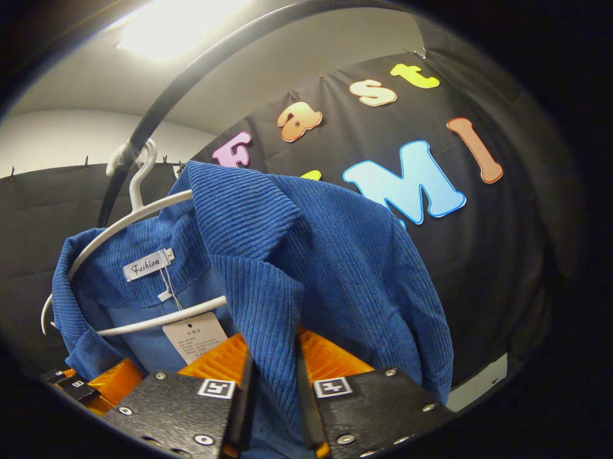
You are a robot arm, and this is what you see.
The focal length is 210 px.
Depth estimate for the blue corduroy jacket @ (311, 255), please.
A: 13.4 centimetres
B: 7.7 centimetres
A
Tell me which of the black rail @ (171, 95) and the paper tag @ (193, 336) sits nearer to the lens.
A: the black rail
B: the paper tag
A
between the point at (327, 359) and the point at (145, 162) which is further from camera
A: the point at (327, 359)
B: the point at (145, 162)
B
